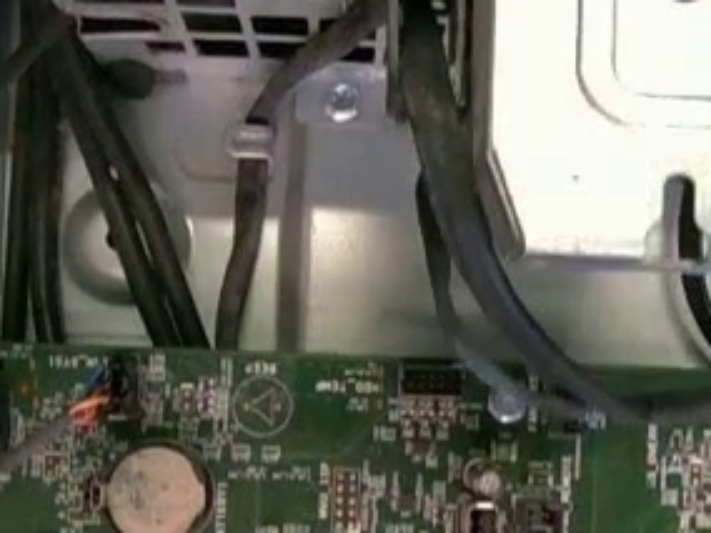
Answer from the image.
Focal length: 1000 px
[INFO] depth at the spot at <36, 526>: 0.199 m.
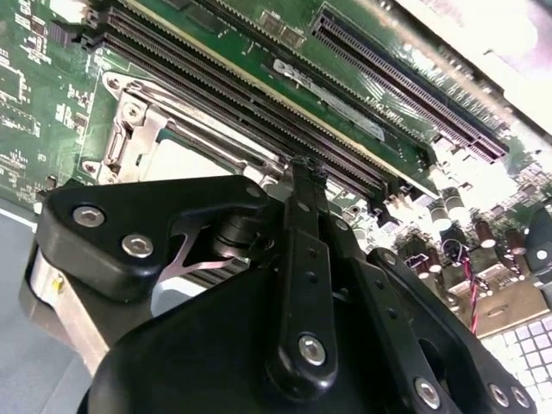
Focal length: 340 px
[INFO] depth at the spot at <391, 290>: 0.090 m.
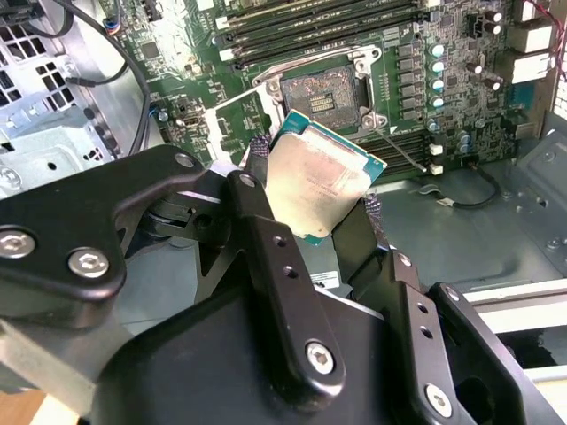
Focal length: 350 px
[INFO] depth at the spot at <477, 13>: 0.249 m.
